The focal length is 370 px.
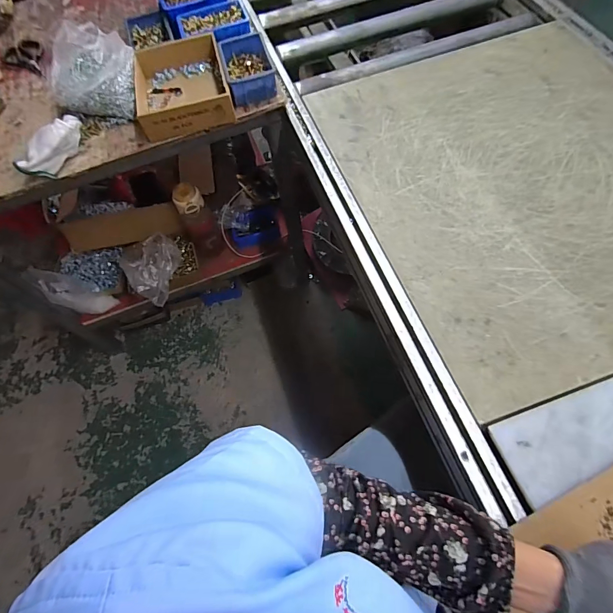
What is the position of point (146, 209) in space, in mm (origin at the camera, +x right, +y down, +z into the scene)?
(-465, -281, 1060)

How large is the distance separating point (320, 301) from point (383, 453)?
2.702 feet

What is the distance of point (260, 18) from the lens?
0.93m

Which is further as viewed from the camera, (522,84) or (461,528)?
(522,84)

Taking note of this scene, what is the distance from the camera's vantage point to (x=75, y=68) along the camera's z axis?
0.72 m

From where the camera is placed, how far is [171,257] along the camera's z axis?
1.02 meters

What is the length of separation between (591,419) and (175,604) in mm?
513

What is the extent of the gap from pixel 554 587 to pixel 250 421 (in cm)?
100.4

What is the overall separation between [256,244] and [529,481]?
3.187 feet

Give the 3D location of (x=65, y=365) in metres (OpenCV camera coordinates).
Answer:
(-0.900, 0.220, 1.365)

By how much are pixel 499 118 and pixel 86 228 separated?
1.11 meters

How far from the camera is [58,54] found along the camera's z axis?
2.271 feet

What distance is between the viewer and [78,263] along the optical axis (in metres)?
1.12

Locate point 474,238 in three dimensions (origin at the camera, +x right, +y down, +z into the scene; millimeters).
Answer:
(265, -108, 578)

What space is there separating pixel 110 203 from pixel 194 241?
0.28 m

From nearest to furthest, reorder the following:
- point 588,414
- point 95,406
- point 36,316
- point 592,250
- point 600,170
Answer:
point 588,414 < point 592,250 < point 600,170 < point 95,406 < point 36,316

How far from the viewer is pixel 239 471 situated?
0.24 metres

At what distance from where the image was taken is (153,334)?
1.37 m

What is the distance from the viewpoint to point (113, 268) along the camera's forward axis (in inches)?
43.45

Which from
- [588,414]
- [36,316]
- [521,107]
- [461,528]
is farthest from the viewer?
[36,316]

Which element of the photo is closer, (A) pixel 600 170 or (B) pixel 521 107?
(A) pixel 600 170

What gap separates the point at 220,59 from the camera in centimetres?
70.6

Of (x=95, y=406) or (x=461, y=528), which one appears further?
(x=95, y=406)
